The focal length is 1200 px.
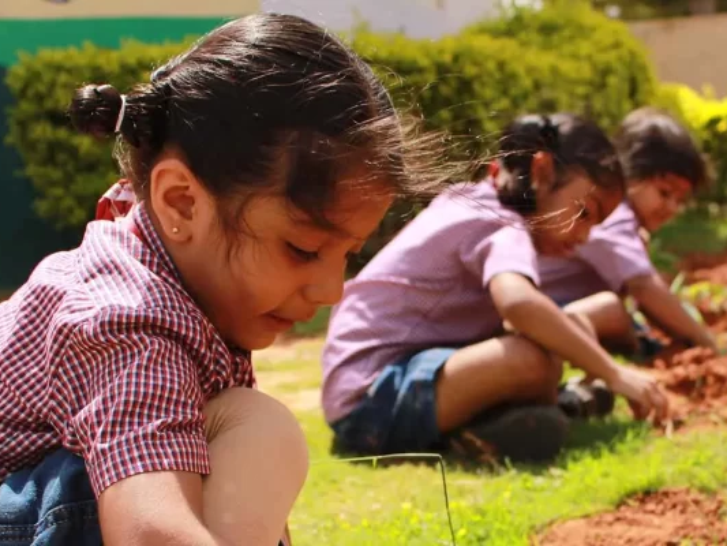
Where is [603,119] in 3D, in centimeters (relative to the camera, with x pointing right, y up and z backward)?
(188, 120, -929)

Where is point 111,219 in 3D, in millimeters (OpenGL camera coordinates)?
(-473, 101, -2293)

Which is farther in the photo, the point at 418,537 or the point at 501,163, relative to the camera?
the point at 501,163

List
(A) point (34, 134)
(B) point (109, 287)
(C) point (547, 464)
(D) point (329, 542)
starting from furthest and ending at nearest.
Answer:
(A) point (34, 134) → (C) point (547, 464) → (D) point (329, 542) → (B) point (109, 287)

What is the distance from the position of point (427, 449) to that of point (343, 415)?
0.27m

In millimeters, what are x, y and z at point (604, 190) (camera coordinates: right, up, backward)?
(740, 253, -3638)

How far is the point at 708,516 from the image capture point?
290cm

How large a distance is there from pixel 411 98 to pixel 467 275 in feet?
5.10

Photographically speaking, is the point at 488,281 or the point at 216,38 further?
the point at 488,281

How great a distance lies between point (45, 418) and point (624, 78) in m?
8.69

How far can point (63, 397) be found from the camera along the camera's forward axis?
5.48 feet

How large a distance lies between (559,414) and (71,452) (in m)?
2.01

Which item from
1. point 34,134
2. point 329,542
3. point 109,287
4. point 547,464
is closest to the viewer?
point 109,287

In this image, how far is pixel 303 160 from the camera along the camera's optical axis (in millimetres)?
1739

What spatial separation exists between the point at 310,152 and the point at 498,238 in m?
1.87

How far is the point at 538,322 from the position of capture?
341cm

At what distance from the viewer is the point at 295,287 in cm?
184

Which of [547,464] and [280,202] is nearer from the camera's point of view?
[280,202]

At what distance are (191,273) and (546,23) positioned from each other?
9.11 metres

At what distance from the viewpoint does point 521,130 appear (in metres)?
3.73

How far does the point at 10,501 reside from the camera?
1.69m

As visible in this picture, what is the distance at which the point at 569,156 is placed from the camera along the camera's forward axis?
3.61m

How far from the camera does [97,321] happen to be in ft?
5.24
